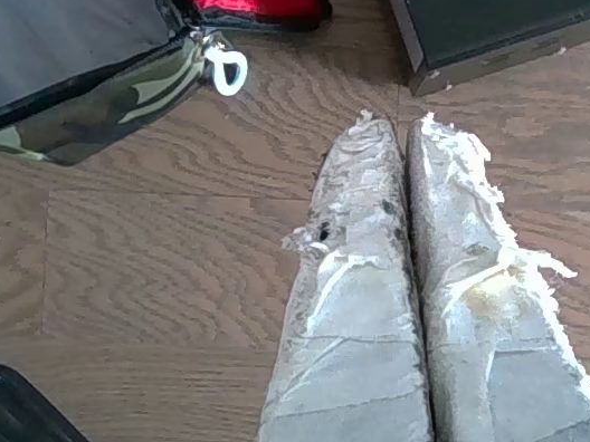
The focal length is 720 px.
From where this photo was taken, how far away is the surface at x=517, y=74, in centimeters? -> 60.2 centimeters
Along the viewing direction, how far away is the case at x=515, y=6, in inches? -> 18.2 inches
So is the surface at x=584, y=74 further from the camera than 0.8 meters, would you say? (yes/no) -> no
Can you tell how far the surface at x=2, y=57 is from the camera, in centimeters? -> 63.4 centimeters
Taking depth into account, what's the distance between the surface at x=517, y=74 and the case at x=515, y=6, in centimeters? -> 14.7 centimeters
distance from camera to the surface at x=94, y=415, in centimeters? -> 63.1 centimeters
